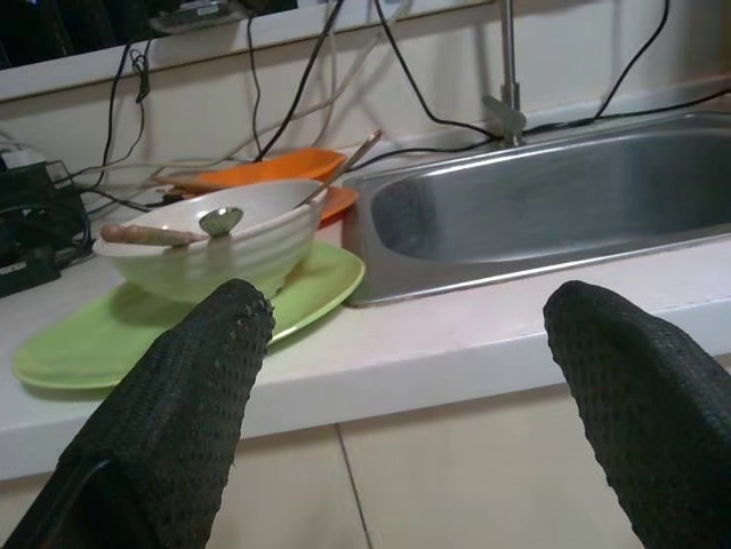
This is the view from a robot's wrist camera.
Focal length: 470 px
- Is the point at (292, 105) in front of the green plate at (310, 292), as seen from the camera? Answer yes or no.
- No
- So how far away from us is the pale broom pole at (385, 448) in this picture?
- I don't see the pale broom pole anywhere in the frame.
- Given the point at (121, 396) and the point at (295, 37), return the one farther from the camera.
- The point at (295, 37)
